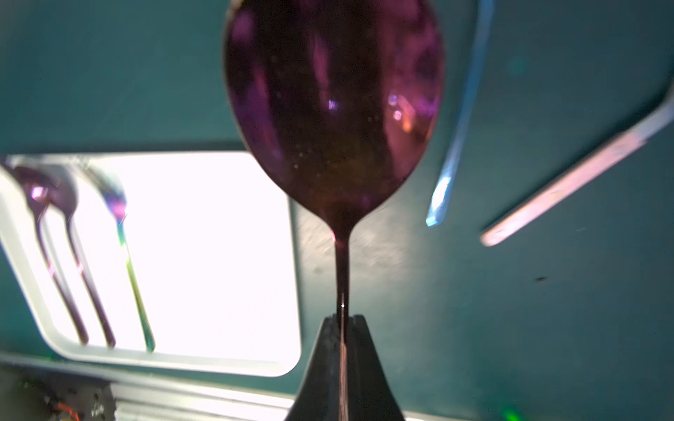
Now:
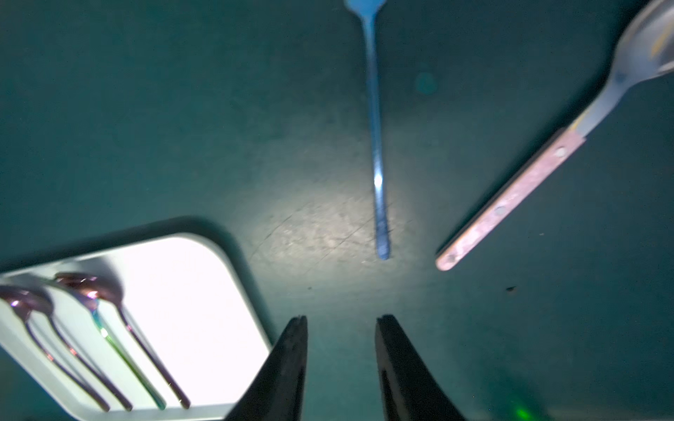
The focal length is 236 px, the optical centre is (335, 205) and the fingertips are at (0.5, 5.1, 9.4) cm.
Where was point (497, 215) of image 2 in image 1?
[550, 199]
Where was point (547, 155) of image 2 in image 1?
[607, 151]
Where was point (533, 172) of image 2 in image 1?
[592, 164]
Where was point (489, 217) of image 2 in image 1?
[543, 199]
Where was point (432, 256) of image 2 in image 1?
[478, 231]
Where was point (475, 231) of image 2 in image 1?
[527, 211]
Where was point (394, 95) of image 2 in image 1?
[484, 76]
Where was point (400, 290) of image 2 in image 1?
[437, 261]
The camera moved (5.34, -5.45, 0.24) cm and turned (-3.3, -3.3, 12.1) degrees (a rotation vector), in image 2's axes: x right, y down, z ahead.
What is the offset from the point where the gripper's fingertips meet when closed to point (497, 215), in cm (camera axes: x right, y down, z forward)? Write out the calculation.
Same point in image 1: (550, 199)
Lens distortion: small
Corrected for the turn = (550, 199) rotated by (3.3, 3.3, -12.1) degrees = (570, 135)
Parallax in y = 135 - 215 = -80 px
Pixels from centre = 135 - 205 = -70 px
Depth = (focal length * move down - pixels from centre * move ahead) / parallax = (236 * (-5.45) - (-70) * 0.24) / (-80) = (-1286.2 - (-16.8)) / (-80) = -1269.4 / (-80) = 15.9 cm
Right of the camera = (x - centre x) * depth / focal length = (497 - 335) * 15.9 / 236 = 10.9 cm
Down from the camera = (y - centre y) * depth / focal length = (215 - 205) * 15.9 / 236 = 0.7 cm
From the fingertips = (right, down, depth) - fingertips = (10.9, 0.7, 15.9) - (0.5, 5.1, 9.4) = (10.4, -4.4, 6.5) cm
Between the fingers? no
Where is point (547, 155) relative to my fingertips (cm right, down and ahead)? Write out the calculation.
Same point in image 1: (607, 151)
Lens distortion: small
Corrected for the turn = (607, 151) rotated by (3.3, 3.3, -12.1) degrees = (627, 69)
Parallax in y = 69 - 155 = -86 px
Pixels from centre = 69 - 205 = -136 px
Depth = (focal length * move down - pixels from centre * move ahead) / parallax = (236 * (-5.45) - (-136) * 0.24) / (-86) = (-1286.2 - (-32.64)) / (-86) = -1253.56 / (-86) = 14.6 cm
Right of the camera ~ 13.1 cm
Down from the camera ~ -2.9 cm
From the fingertips = (right, down, depth) - fingertips = (13.1, -2.9, 14.6) - (0.5, 5.1, 9.4) = (12.6, -8.0, 5.2) cm
Between the fingers? no
